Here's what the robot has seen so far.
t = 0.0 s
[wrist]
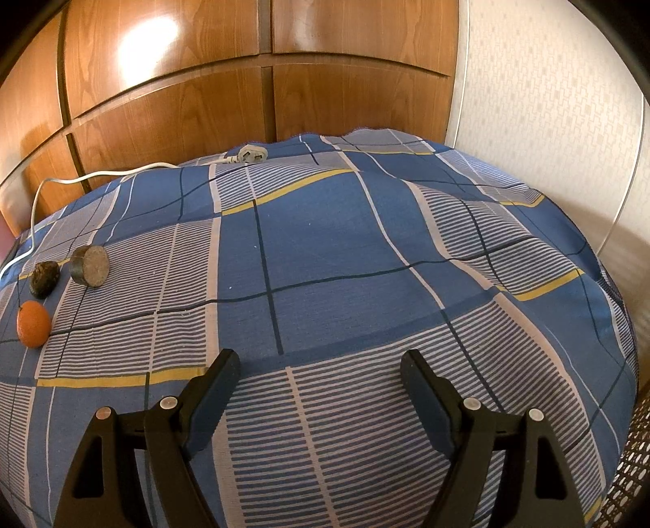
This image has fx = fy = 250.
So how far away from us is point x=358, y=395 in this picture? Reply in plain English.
105 mm or so.
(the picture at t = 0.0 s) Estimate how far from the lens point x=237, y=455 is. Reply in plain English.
Roughly 83 mm from the viewpoint.
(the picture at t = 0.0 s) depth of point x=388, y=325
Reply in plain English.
Estimated at 133 mm.
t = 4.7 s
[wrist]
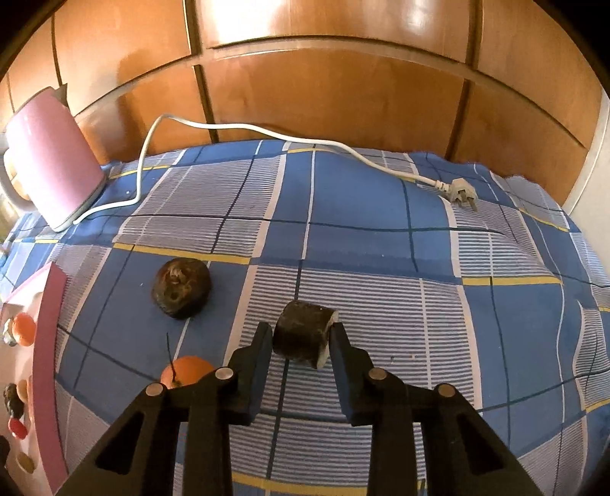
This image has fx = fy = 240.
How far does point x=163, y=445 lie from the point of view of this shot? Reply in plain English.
I'd estimate 44 mm.
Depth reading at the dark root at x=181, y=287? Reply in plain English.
146 mm from the camera.
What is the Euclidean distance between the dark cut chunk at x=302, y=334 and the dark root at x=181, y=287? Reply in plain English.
Best guess: 91 mm.
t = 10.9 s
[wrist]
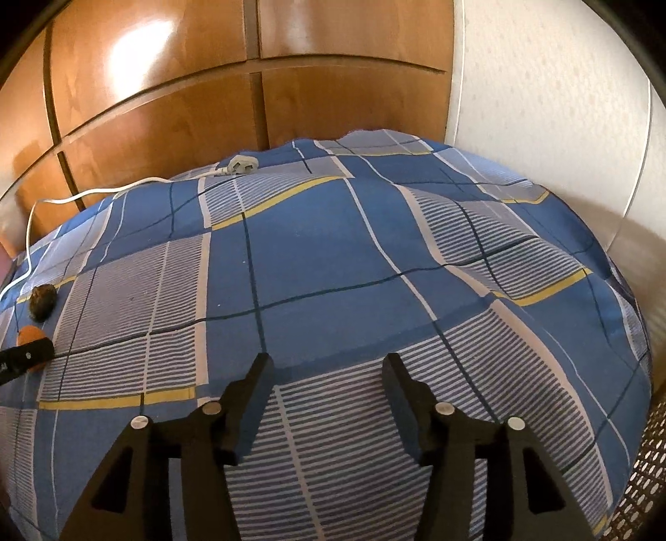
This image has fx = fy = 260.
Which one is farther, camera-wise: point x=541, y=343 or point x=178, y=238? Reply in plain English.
Point x=178, y=238 is the farther one.
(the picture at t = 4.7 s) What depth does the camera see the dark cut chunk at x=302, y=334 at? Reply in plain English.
About 113 mm.
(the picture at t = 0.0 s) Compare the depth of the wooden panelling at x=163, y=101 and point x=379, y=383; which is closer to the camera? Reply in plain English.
Point x=379, y=383, by the look of it.
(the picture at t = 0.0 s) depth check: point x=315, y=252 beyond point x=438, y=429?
Yes.
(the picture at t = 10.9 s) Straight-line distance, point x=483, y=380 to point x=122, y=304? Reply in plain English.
Close to 251 mm.
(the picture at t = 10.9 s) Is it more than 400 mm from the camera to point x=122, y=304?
No.
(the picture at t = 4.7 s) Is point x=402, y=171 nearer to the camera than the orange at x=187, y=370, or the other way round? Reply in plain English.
That's the orange at x=187, y=370.
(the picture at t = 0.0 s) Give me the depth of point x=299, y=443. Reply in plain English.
It's about 89 mm away.
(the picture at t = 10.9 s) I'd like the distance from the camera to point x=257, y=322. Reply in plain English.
The camera is 144 mm from point x=257, y=322.
